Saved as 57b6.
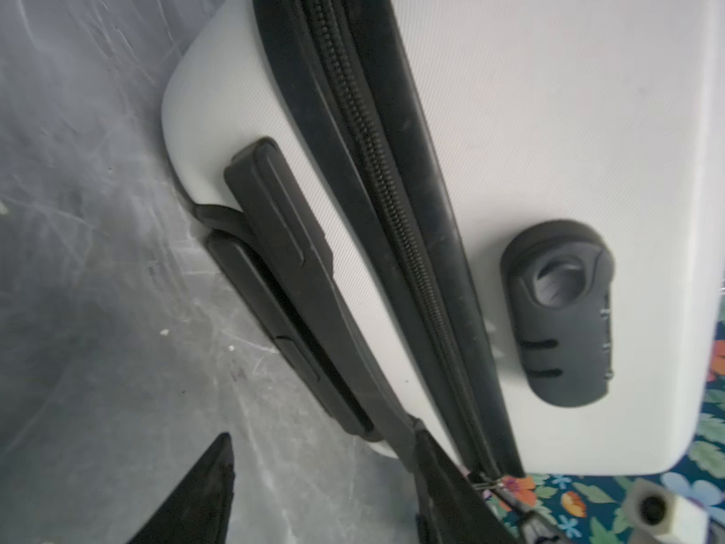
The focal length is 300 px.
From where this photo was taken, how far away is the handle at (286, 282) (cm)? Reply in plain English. Somewhere near 14.5 centimeters.
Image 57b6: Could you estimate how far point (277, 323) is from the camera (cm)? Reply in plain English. It's roughly 17.3 centimeters from the lens.
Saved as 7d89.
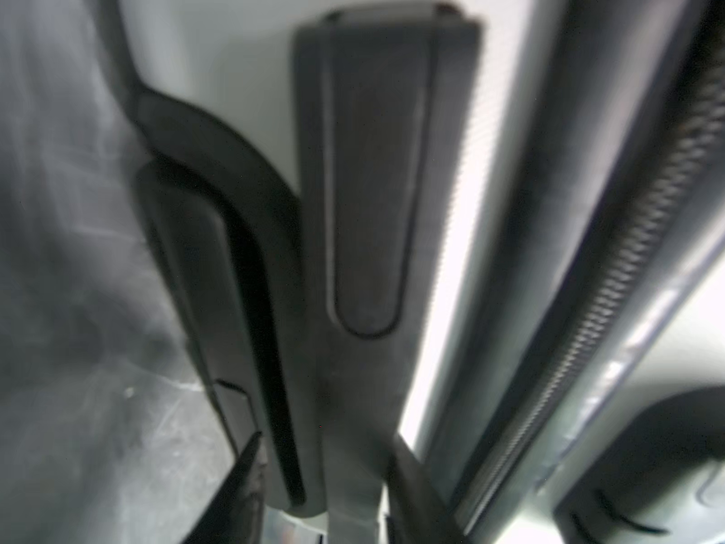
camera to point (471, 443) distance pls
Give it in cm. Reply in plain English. 11.0 centimeters, roughly.
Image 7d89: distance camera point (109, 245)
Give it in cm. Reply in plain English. Roughly 6.9 centimeters.
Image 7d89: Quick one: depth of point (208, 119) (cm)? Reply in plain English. The depth is 5.5 centimeters.
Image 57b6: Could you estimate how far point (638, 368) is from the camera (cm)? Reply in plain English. Around 14.0 centimeters.
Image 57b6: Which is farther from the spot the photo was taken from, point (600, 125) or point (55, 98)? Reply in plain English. Point (55, 98) is the farther one.
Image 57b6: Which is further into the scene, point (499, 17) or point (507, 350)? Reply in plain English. That would be point (507, 350).
